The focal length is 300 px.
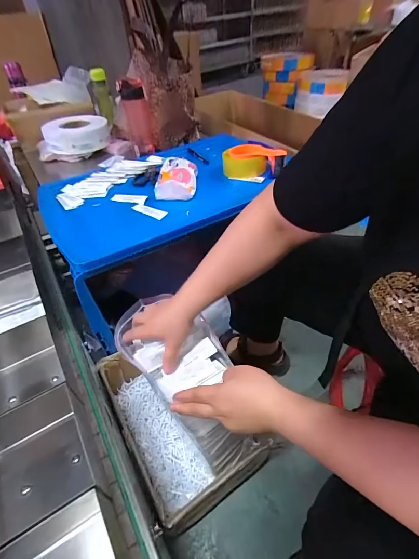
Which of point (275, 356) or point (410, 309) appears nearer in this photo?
point (410, 309)

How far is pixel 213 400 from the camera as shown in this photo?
13.86 inches

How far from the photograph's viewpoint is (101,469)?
1.388 feet

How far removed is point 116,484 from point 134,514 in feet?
0.148

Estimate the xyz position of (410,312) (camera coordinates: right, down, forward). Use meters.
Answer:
(0.181, 0.030, 0.268)

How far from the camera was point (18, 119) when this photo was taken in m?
1.139

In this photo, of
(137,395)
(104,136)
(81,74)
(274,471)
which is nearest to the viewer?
(274,471)

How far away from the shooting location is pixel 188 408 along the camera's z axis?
37.6 centimetres

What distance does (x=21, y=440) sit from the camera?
0.460 m

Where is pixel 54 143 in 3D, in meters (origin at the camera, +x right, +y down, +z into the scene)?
(-0.519, -0.454, 0.997)

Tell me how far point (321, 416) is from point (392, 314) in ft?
0.406

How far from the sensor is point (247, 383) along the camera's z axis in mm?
346

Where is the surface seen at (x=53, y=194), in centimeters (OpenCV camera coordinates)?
(-43.1, -23.5, 82.2)

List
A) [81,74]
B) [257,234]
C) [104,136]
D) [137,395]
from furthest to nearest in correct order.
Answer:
[81,74], [104,136], [137,395], [257,234]

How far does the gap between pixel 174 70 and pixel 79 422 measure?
50.62 inches

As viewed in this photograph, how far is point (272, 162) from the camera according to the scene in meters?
0.754

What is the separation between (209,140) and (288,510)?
3.428 feet

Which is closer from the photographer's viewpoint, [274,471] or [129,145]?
[274,471]

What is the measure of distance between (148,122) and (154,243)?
0.546 m

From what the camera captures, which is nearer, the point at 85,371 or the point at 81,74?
the point at 85,371

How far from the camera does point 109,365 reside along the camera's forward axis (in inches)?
27.78

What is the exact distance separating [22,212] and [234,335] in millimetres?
766

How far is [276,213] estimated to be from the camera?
372 millimetres
